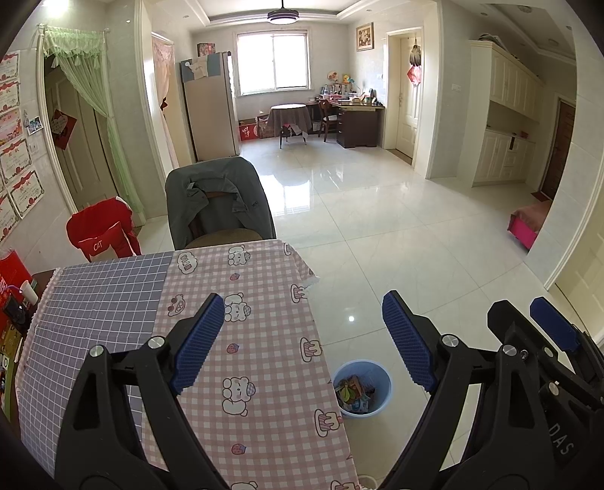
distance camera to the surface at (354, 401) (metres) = 0.777
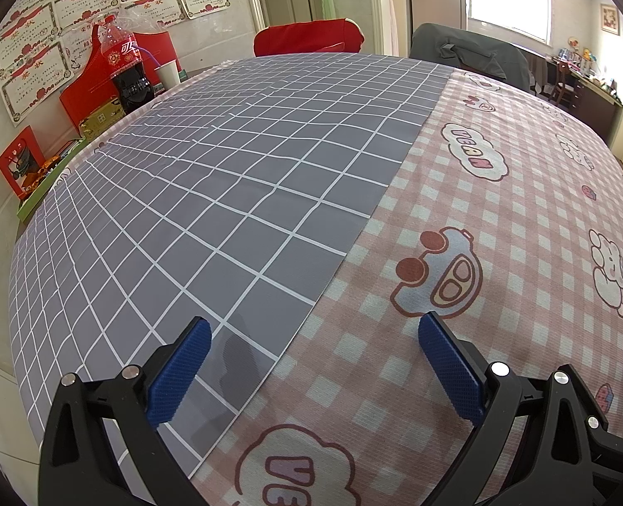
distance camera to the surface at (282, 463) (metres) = 0.083
